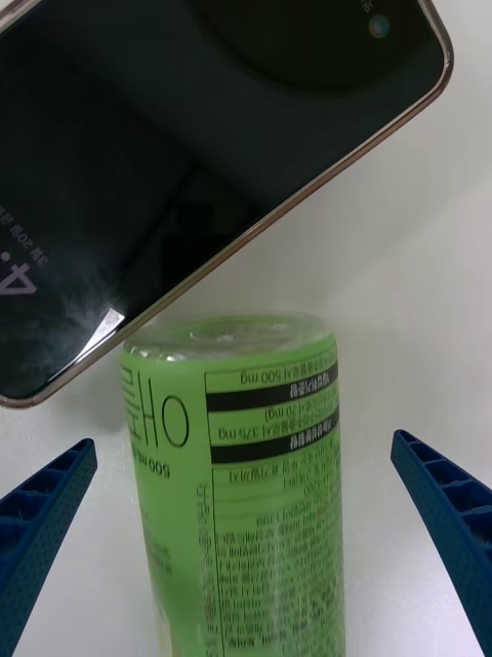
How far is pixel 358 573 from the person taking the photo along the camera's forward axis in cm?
17.9

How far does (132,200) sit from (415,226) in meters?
0.108

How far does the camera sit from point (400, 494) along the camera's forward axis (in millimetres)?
175

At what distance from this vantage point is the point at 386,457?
17.1cm

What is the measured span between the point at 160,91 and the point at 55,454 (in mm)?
133

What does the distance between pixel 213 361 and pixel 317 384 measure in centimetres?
2.8

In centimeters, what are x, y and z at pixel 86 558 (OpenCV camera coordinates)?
(-6.5, 9.5, 16.5)

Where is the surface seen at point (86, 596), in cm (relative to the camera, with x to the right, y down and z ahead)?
(-6.7, 11.3, 16.8)

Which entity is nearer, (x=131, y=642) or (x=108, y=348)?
(x=108, y=348)

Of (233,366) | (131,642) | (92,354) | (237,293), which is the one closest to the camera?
(233,366)

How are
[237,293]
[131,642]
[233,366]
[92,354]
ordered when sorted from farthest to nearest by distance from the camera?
[131,642] → [237,293] → [92,354] → [233,366]

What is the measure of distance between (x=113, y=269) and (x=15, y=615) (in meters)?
0.082

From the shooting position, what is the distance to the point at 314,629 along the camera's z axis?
109mm

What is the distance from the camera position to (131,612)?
0.171 meters

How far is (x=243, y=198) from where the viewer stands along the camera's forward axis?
0.359 ft

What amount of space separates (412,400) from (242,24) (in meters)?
0.145

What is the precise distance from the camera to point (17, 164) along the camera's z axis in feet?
0.335

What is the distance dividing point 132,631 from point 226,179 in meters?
0.188

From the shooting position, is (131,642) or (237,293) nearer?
(237,293)

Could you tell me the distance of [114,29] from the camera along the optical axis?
9.9cm

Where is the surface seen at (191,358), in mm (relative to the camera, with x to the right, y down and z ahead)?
(-12, 7, 93)

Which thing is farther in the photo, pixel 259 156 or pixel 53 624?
pixel 53 624

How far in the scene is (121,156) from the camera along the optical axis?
0.343ft
